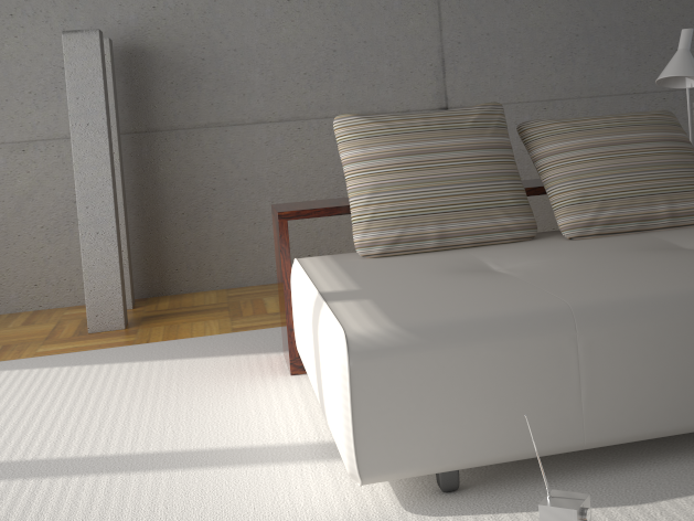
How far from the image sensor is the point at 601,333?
2.85 meters

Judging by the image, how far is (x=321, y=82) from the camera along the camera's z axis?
21.6ft

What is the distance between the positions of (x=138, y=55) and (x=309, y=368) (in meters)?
3.42

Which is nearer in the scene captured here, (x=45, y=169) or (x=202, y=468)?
(x=202, y=468)

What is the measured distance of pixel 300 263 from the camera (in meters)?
4.08

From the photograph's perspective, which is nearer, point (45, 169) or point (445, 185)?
point (445, 185)

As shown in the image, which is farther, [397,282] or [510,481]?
[397,282]

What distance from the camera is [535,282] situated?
323 cm

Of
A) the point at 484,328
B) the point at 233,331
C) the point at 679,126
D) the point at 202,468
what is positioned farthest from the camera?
the point at 233,331

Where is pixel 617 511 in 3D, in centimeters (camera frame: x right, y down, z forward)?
(73, 67, 269)

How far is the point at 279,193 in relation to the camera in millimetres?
6649

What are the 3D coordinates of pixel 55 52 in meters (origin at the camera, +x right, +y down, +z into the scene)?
(-1.88, -1.34, 6.32)

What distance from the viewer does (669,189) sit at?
4088 millimetres

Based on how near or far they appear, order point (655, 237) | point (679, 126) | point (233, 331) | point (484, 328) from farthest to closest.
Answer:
1. point (233, 331)
2. point (679, 126)
3. point (655, 237)
4. point (484, 328)

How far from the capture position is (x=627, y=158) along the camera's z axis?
4162 mm

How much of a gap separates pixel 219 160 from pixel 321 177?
27.4 inches

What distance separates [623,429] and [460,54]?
4259 millimetres

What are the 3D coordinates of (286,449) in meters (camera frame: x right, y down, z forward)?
(-0.20, 0.64, 3.45)

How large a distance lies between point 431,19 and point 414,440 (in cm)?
441

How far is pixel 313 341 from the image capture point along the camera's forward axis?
3.41 m

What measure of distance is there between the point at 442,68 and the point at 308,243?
1526 millimetres

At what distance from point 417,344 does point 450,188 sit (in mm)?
1421

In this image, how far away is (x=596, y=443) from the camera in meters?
2.90
